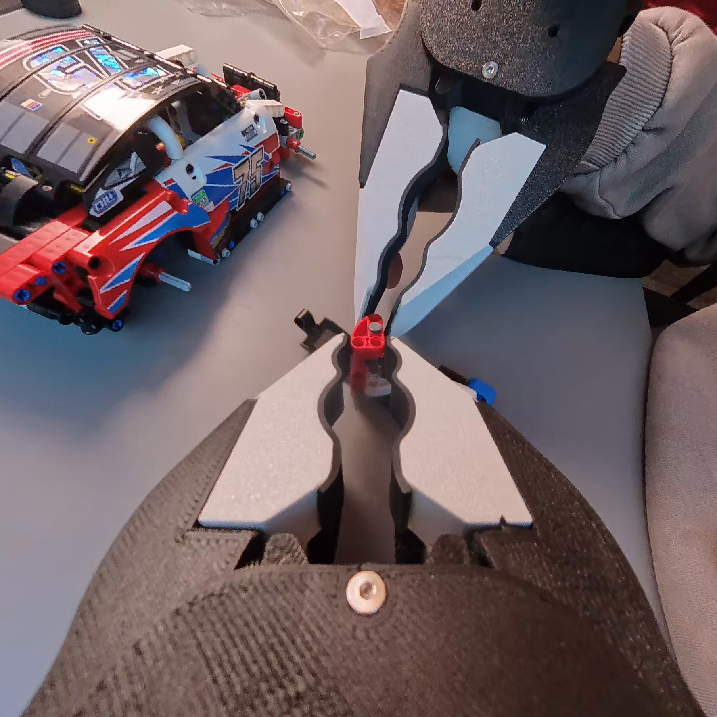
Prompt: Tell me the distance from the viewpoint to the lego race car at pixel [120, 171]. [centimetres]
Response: Estimated at 14.4 centimetres.

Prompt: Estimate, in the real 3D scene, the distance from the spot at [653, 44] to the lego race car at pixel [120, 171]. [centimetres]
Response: I'd say 27.0 centimetres.

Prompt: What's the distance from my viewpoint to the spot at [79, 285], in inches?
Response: Maybe 5.6 inches.

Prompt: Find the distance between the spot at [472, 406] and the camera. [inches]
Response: Approximately 3.6 inches.

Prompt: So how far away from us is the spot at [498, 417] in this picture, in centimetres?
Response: 8.8 centimetres or so.

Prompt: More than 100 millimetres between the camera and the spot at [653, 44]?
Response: yes

